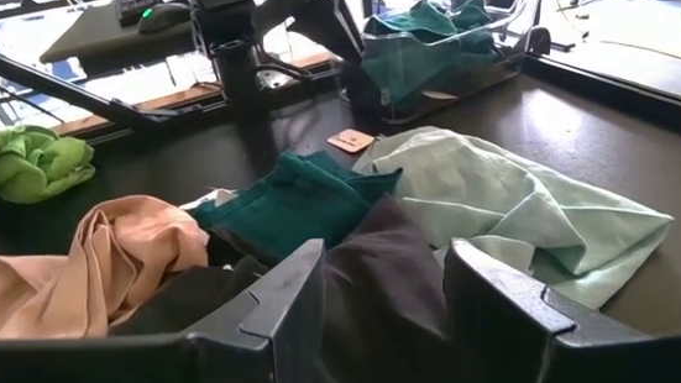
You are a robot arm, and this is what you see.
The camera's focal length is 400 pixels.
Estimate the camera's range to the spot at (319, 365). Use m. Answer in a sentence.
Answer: The depth of the spot at (319, 365) is 0.17 m.
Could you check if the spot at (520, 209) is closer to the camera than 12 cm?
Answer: no
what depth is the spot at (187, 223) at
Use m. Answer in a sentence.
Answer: In this image, the depth of the spot at (187, 223) is roughly 0.28 m.
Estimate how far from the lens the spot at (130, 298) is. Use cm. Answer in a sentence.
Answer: The spot at (130, 298) is at a depth of 27 cm.
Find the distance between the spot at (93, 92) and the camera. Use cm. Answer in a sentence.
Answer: From the lens, the spot at (93, 92) is about 49 cm away.
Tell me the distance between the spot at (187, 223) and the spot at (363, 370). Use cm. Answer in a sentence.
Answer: The distance of the spot at (187, 223) from the spot at (363, 370) is about 17 cm.
